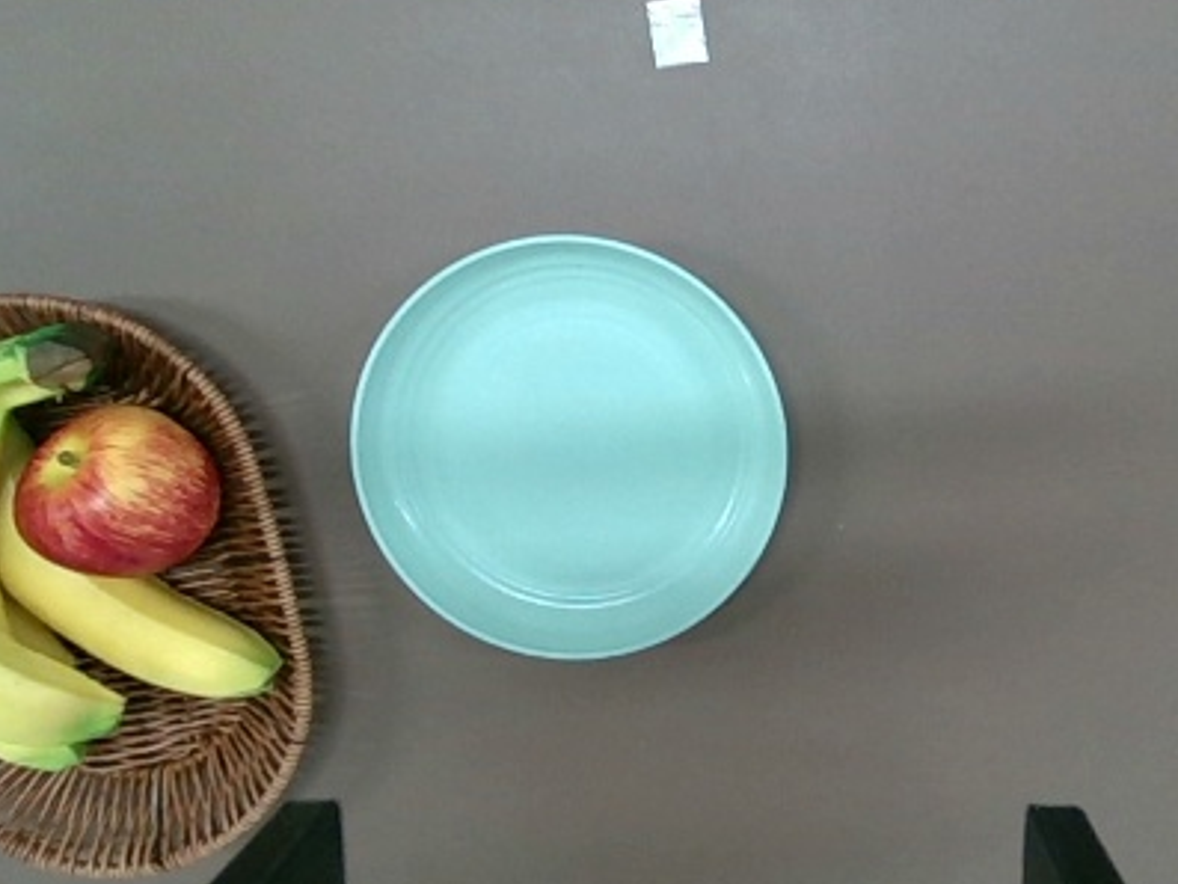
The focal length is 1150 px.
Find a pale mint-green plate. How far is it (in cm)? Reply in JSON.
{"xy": [568, 440], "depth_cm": 54.5}
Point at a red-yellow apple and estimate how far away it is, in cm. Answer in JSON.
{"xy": [120, 493], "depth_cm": 47.2}
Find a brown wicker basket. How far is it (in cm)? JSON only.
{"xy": [194, 769], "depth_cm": 55.7}
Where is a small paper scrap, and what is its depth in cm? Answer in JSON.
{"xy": [675, 19], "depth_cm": 51.6}
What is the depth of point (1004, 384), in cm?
54.6
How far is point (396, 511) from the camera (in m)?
0.536
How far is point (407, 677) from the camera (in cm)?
56.8
